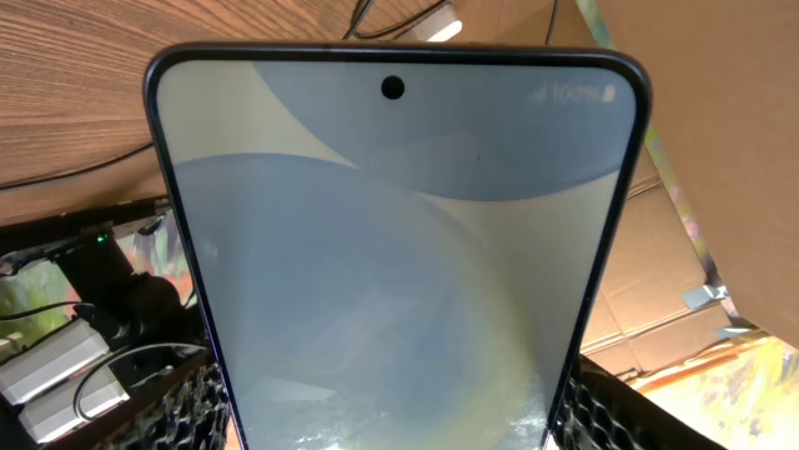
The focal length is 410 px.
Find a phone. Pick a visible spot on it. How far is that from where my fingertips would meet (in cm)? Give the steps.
Where the fingertips would meet: pixel (396, 369), depth ≈ 9.5 cm
Phone: pixel (397, 176), depth ≈ 6.5 cm
Forward = object depth − fingertip depth = 6.5 − 9.5 = -3.0 cm
Right of the fingertips ≈ 0.1 cm
Down from the fingertips ≈ -4.2 cm
Straight-line distance = √(forward² + right² + down²) = √((-3.0)² + 0.1² + (-4.2)²) = 5.2 cm
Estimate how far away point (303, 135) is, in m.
0.063
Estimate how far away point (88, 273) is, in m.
0.457
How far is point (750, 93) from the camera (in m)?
0.496
